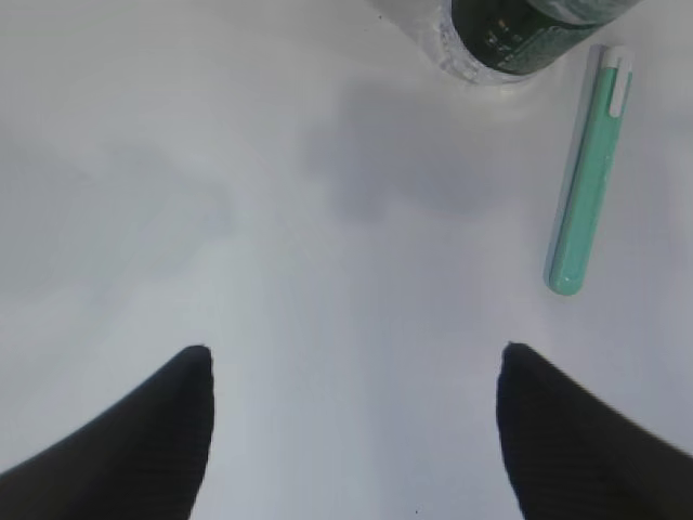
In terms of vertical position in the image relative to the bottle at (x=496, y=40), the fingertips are further down.
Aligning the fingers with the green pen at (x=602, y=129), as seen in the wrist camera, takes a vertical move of 32 millimetres up.
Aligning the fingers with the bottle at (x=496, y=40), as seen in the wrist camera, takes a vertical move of 74 millimetres up.
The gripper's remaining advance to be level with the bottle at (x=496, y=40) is 134 millimetres.
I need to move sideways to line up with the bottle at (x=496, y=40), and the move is 57 millimetres right.
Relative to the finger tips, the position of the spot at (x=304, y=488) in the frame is lower.
